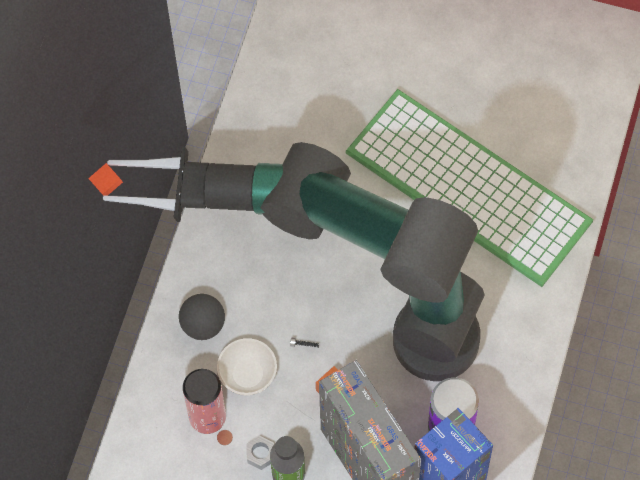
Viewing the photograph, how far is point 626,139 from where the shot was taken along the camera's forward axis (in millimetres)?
3709

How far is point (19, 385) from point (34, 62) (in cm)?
64.2

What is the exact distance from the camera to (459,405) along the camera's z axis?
2943 millimetres

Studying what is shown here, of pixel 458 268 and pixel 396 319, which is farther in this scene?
pixel 396 319

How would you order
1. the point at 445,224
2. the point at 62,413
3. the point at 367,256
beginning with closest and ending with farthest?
the point at 445,224 < the point at 367,256 < the point at 62,413

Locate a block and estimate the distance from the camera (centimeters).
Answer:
(105, 180), 310.8 centimeters

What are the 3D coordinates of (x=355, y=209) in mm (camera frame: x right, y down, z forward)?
(48, -41, 2910)

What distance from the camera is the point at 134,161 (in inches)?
122.59

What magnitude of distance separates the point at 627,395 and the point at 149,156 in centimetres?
100.5

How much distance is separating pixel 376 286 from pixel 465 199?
0.612ft

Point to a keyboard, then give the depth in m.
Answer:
(471, 185), 3.191 m

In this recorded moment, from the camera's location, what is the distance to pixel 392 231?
2835 mm

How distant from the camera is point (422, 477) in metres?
2.933

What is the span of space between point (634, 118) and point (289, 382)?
890 millimetres

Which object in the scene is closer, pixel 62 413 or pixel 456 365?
pixel 456 365

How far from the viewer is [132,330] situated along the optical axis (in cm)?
413.7

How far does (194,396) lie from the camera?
2.940 metres

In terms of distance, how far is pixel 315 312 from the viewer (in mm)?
3130

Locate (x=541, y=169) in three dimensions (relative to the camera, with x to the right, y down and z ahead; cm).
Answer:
(33.0, -10.5, 321.5)
